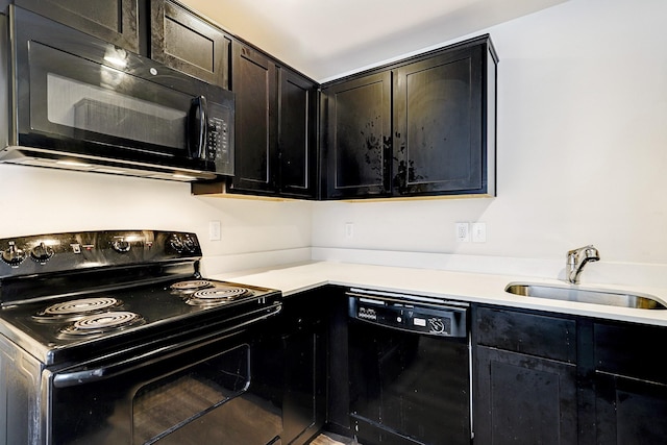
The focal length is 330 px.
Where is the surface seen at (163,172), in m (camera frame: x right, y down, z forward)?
(-0.80, -0.23, 1.55)

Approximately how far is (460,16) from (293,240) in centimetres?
186

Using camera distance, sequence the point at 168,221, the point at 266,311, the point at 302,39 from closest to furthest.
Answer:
1. the point at 266,311
2. the point at 168,221
3. the point at 302,39

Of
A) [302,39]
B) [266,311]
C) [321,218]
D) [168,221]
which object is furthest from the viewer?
[321,218]

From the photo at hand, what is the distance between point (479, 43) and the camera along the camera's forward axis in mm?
1737

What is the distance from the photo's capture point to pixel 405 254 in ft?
7.59

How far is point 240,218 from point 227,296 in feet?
3.00

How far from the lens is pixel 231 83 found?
1714 millimetres

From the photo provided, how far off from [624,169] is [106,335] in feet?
7.56

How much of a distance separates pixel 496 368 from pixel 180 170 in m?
1.60

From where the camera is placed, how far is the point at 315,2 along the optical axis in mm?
1771

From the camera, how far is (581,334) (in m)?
1.25

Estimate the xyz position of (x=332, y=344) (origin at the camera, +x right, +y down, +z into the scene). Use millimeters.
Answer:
(-3, 694, 1883)

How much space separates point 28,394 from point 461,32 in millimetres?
2614

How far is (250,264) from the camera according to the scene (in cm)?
225

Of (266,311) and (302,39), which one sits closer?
(266,311)

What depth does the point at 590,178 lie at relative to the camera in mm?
1750

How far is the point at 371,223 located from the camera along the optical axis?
2.51 metres

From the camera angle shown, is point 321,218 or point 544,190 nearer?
point 544,190

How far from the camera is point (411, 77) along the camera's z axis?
1.95 meters

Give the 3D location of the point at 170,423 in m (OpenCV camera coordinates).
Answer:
(-0.53, 0.65, 1.07)

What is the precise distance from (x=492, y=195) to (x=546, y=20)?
3.36 ft

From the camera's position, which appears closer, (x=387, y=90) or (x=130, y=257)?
(x=130, y=257)
